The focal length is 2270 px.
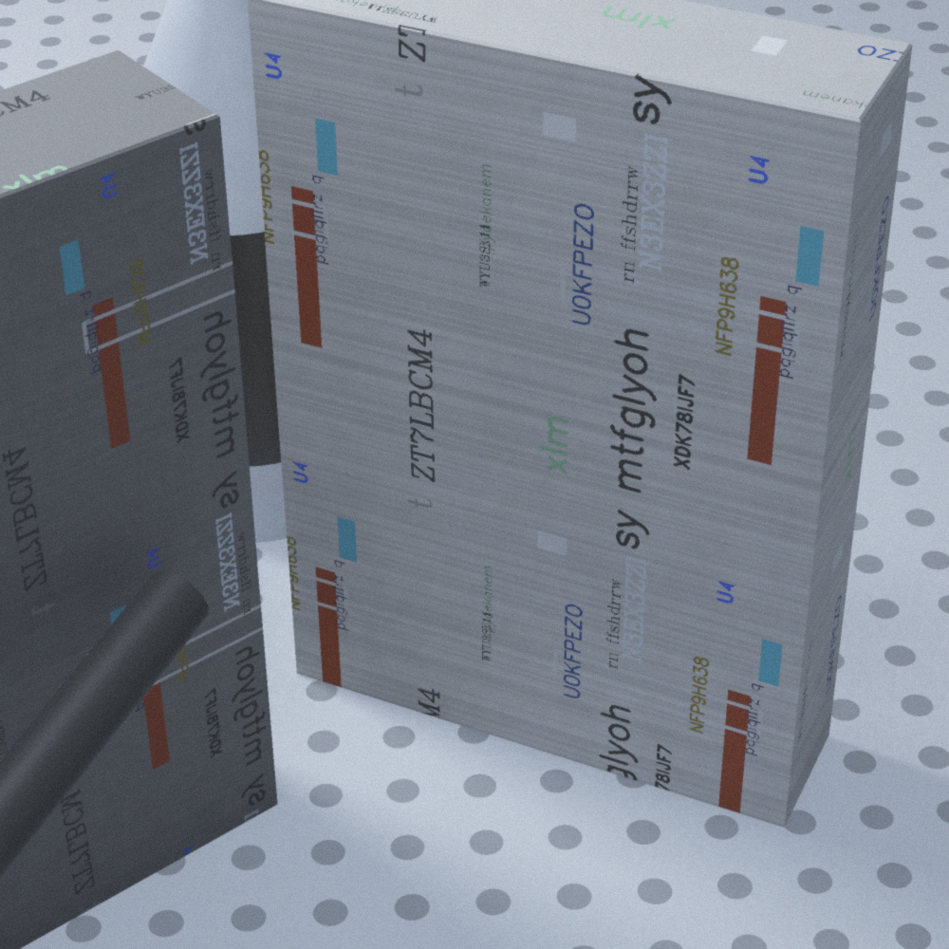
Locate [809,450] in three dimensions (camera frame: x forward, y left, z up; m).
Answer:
(0.720, -0.106, 0.008)

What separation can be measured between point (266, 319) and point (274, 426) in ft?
0.170

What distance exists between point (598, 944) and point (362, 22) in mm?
320

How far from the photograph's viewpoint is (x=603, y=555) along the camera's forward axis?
30.85 inches

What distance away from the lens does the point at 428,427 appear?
78.5 centimetres

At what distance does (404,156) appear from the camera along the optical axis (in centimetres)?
72.3

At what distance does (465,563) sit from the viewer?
2.671ft

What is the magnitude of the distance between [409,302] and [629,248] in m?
0.087

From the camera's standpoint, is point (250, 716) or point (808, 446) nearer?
point (808, 446)

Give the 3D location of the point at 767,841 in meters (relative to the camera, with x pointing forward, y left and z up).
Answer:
(0.817, -0.105, -0.132)

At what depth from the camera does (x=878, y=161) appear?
2.238 ft

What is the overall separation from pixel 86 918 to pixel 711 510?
0.259 meters

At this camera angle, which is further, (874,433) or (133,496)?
(874,433)

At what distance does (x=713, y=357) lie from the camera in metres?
0.716

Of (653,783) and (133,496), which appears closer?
(133,496)

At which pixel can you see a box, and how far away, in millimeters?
(578, 366), 741 millimeters

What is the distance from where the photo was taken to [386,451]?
800 mm

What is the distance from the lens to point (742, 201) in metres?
0.679
